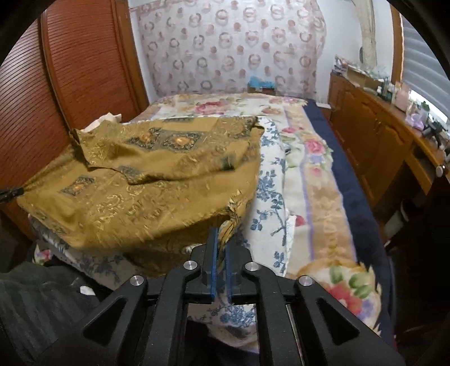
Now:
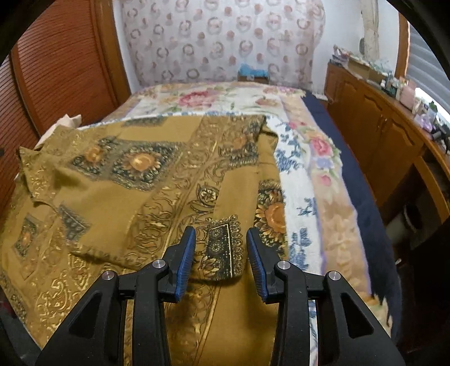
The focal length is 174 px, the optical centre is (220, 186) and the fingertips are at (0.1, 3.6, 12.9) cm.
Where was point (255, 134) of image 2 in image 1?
[249, 126]
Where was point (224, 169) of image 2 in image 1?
[230, 141]
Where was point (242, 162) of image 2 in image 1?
[240, 138]
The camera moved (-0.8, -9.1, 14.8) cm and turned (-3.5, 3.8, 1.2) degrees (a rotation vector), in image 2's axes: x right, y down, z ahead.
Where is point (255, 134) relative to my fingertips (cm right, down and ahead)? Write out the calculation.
Same point in image 1: (249, 126)
Lens distortion: too large to triangulate
Depth ≈ 22.1 cm
Right of the camera ≈ 4.7 cm
Down from the camera ≈ -7.0 cm
From the fingertips = (right, down, depth) − fingertips = (4.7, -7.0, 22.1) − (0.1, 3.6, 12.9) = (4.6, -10.6, 9.2) cm
If I closed now, would that point be between the fingertips? no
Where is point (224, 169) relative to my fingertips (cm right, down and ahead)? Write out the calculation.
Same point in image 1: (230, 141)
Lens distortion: small
With the camera's turn undone = (230, 141) rotated by (3.5, -3.8, -1.2) degrees = (217, 129)
Parallax in y = 129 − 169 = -40 px
Pixels from centre = 129 − 186 = -57 px
Depth = (focal length × move down − pixels from centre × move ahead) ÷ parallax = (174 × (-9.1) − (-57) × 14.8) ÷ (-40) = (-1583.4 − (-843.6)) ÷ (-40) = -739.8 ÷ (-40) = 18.5 cm
Right of the camera = (x − centre x) × depth ÷ focal length = (224 − 220) × 18.5 ÷ 174 = 0.4 cm
Down from the camera = (y − centre y) × depth ÷ focal length = (169 − 186) × 18.5 ÷ 174 = -1.8 cm
From the fingertips = (right, down, depth) − fingertips = (0.4, -1.8, 18.5) − (0.1, 3.6, 12.9) = (0.3, -5.4, 5.6) cm
If I closed now, would that point be between the fingertips? no
